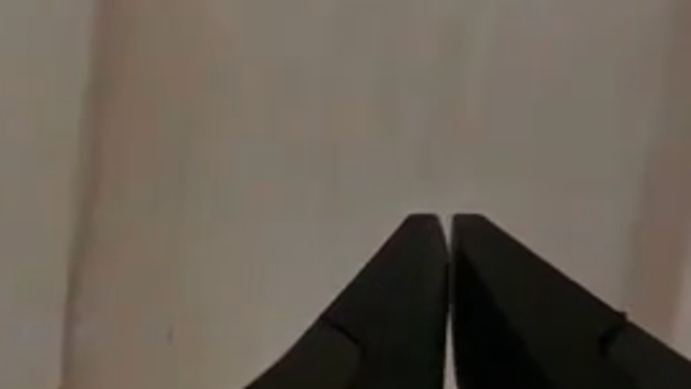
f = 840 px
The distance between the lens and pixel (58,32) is 0.182 m.
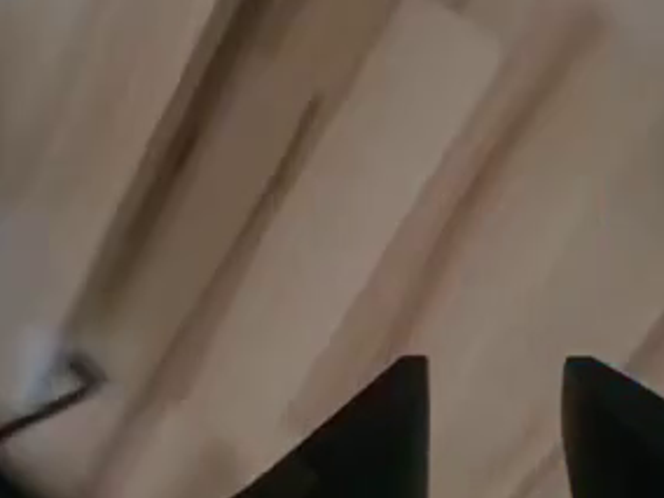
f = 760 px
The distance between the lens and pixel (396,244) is 0.280 m.
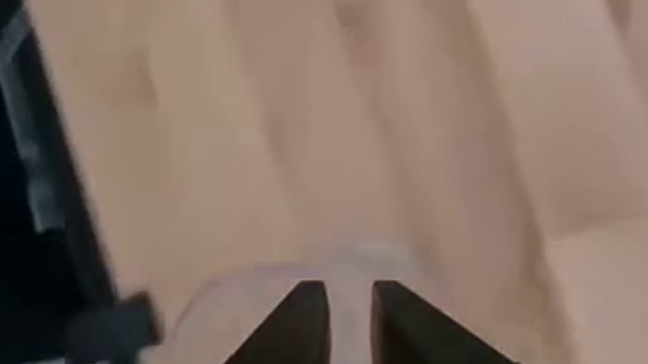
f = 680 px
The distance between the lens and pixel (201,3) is 0.292 m.
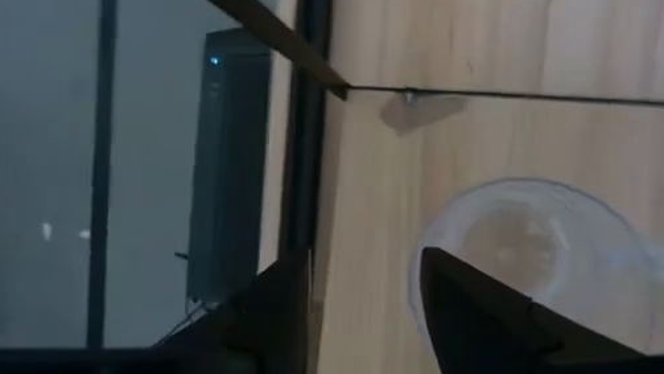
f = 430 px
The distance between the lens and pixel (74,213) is 1.389 m.
